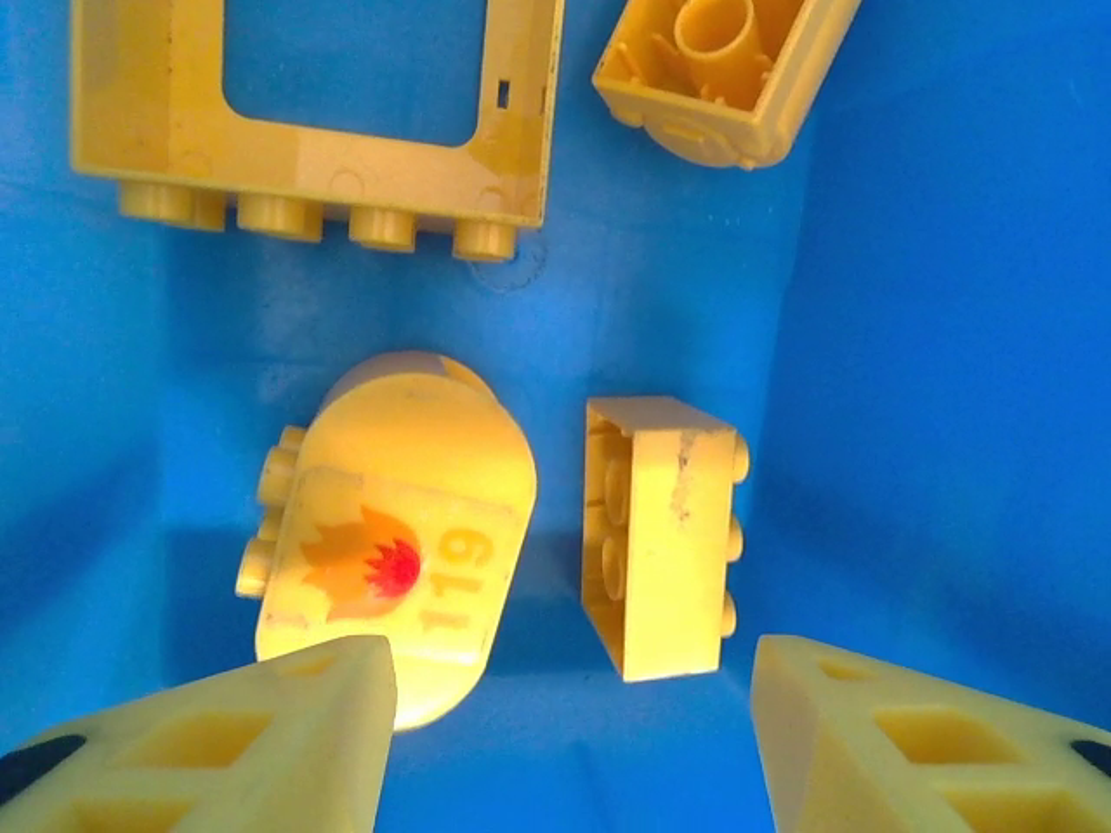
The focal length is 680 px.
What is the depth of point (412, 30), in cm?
12.3
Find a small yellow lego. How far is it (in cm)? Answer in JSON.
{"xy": [400, 502], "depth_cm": 10.7}
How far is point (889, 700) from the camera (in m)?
0.070
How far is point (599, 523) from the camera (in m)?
0.142
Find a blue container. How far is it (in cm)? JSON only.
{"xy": [886, 302], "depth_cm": 12.3}
